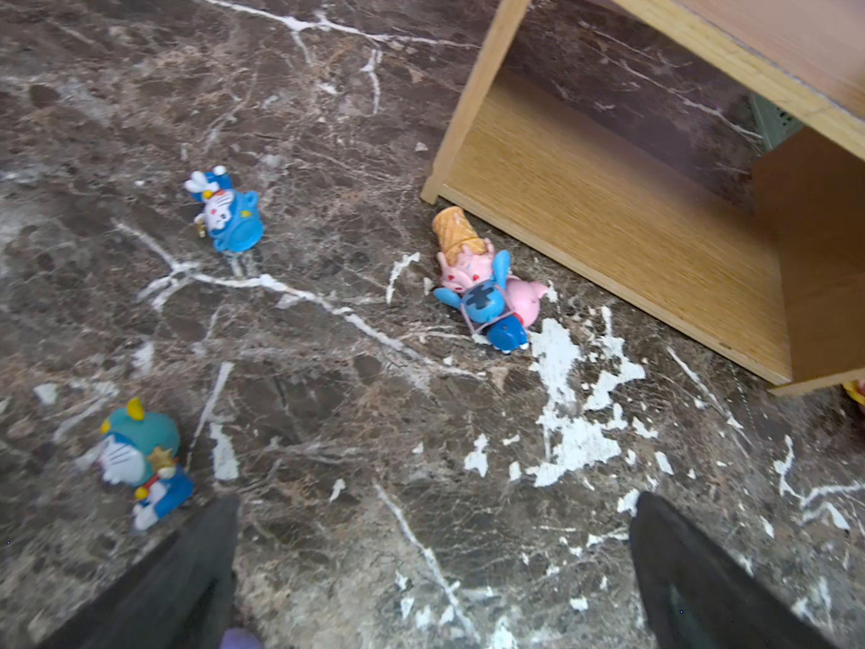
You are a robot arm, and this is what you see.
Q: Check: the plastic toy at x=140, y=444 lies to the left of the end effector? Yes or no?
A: yes
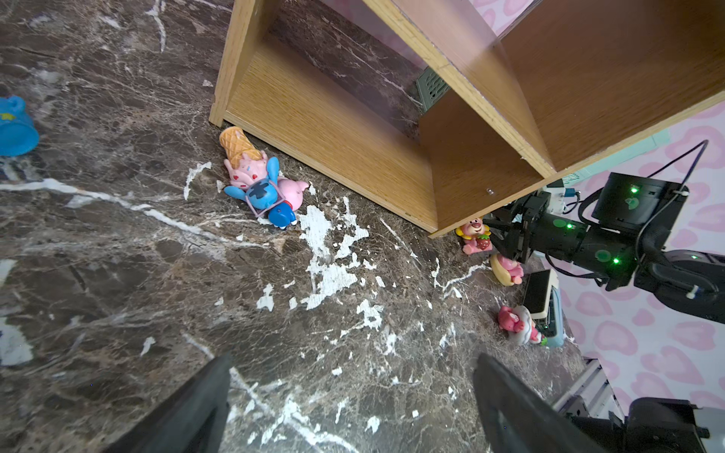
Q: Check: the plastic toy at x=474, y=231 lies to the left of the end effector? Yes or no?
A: no
